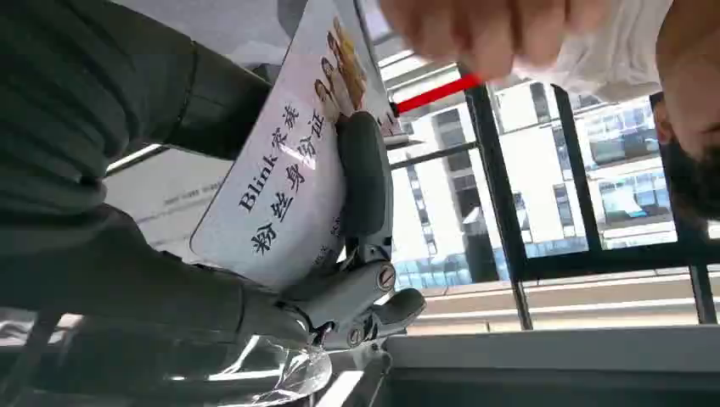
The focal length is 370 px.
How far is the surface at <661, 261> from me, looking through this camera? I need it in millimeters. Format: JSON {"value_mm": 2581}
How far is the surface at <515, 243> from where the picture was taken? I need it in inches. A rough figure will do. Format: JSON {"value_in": 125}
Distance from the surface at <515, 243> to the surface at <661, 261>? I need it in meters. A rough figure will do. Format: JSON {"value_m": 0.99}
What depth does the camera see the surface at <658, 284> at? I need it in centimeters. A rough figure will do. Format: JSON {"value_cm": 281}
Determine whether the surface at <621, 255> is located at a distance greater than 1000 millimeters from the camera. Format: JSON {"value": true}
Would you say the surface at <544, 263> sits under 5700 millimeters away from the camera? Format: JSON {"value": true}
